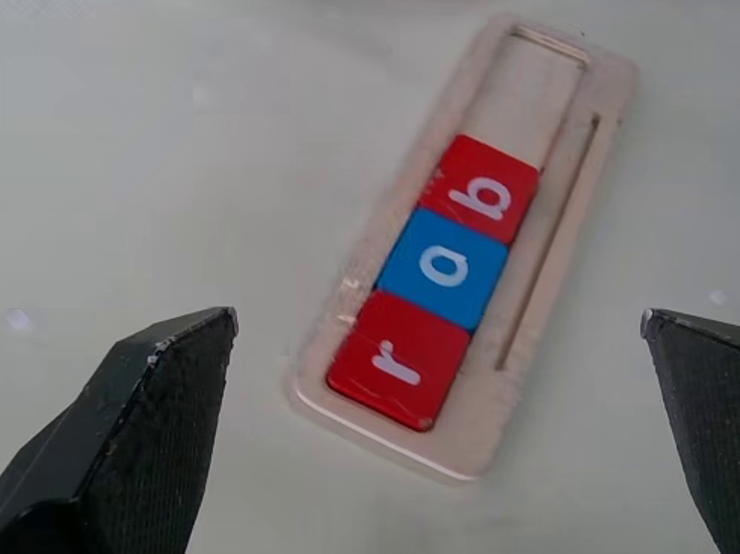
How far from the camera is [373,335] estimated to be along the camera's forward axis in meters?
0.16

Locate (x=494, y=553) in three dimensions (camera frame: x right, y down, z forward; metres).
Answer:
(0.031, 0.070, 0.147)

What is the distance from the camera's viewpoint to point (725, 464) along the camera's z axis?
0.08m

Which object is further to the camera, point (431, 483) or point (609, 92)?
point (609, 92)

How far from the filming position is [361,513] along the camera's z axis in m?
0.15

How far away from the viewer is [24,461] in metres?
0.06

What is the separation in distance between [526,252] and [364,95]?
79 millimetres

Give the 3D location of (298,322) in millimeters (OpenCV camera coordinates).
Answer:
(-20, 13, 170)

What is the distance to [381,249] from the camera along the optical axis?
178 mm

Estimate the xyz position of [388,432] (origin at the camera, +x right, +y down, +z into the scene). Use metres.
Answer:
(0.005, 0.041, 0.156)

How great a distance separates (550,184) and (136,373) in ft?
0.51

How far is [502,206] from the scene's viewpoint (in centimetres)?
18.3

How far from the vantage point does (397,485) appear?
0.15 m

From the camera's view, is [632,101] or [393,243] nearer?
[393,243]

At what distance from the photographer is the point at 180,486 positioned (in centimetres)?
7.8

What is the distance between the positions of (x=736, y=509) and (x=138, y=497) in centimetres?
7.4

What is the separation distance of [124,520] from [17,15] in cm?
20.5

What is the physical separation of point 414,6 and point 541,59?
5.2cm

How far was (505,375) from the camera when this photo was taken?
0.540 feet

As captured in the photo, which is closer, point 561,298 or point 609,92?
point 561,298

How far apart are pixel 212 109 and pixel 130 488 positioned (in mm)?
155
